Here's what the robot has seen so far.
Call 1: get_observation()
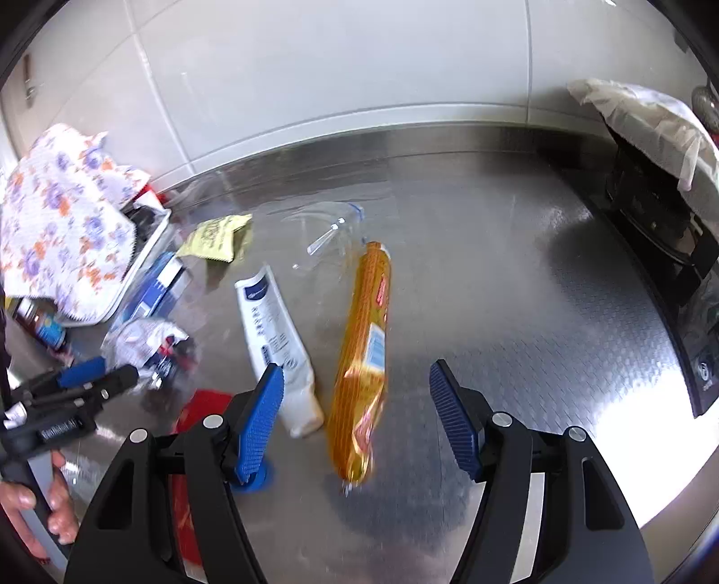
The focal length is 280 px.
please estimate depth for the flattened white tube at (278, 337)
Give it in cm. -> 20.8 cm
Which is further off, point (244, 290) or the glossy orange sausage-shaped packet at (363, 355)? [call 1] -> point (244, 290)
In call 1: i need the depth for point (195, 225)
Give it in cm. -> 38.1 cm
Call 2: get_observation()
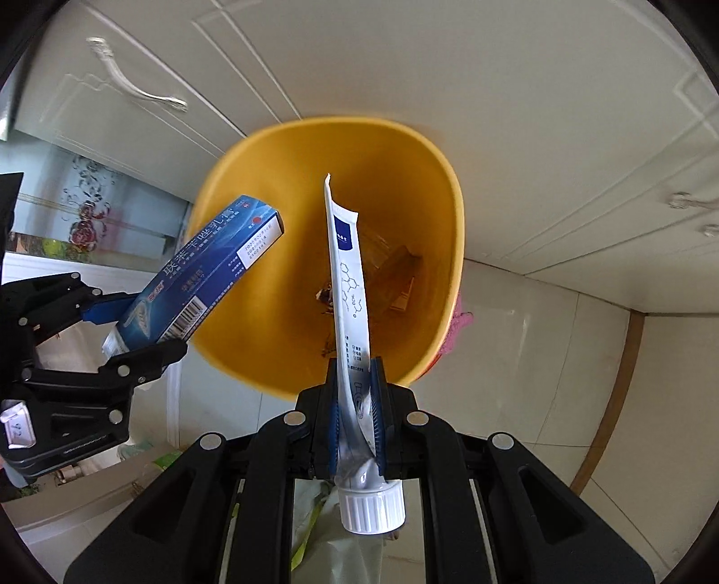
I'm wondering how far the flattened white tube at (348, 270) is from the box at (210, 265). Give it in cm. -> 8.9 cm
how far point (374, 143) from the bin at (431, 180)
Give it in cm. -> 5.7 cm
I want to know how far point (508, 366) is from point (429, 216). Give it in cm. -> 51.0 cm
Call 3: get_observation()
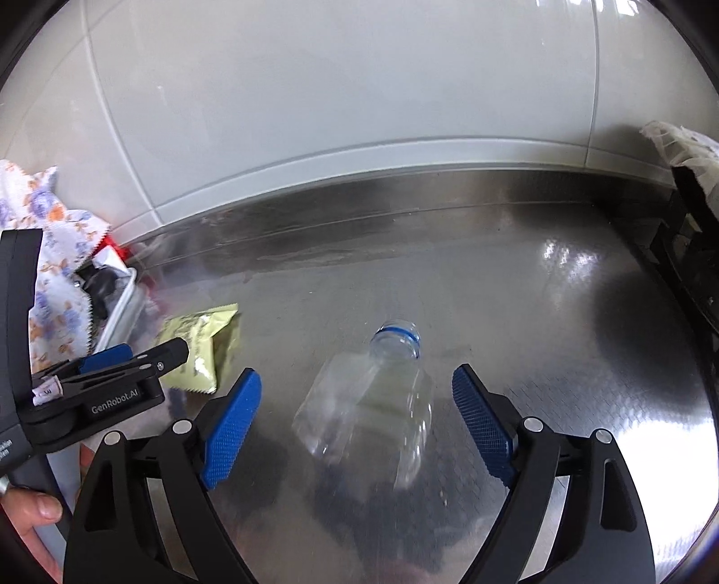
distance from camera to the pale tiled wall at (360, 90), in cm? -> 20.9 cm
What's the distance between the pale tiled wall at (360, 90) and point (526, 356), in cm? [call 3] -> 26.8 cm
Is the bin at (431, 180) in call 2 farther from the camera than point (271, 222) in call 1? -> nope
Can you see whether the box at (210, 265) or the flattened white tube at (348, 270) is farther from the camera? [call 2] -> the box
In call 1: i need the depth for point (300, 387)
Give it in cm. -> 16.8 cm
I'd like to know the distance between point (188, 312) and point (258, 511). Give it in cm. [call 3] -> 21.0 cm
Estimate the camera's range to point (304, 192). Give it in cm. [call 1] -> 36.6 cm
